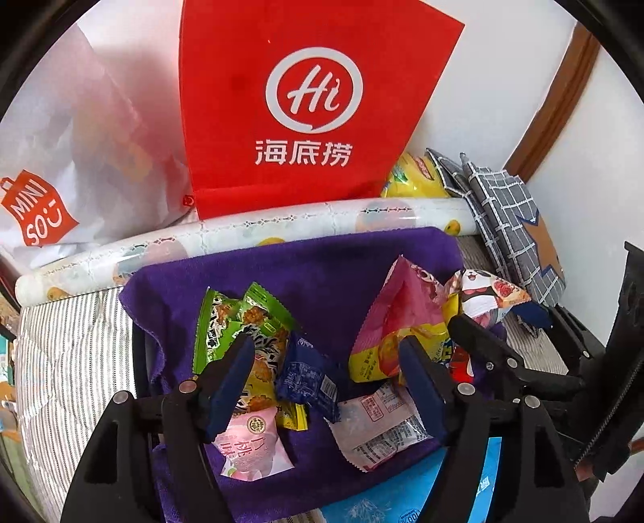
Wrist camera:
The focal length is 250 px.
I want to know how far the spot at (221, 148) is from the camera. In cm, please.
Roughly 18.8 cm.

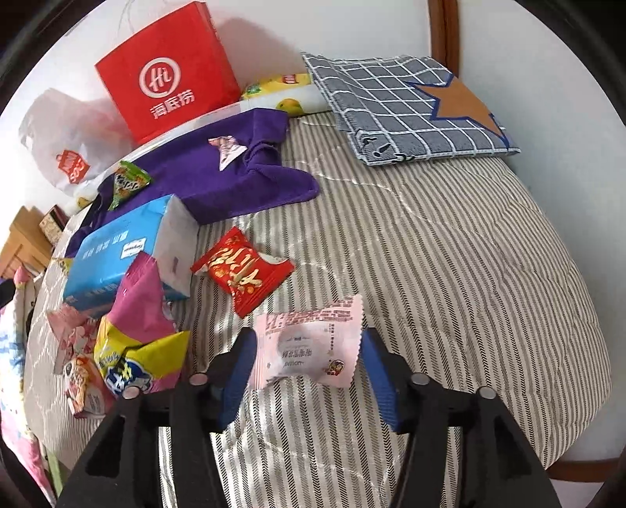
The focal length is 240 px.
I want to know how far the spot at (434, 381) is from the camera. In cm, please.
Roughly 7.1 cm.

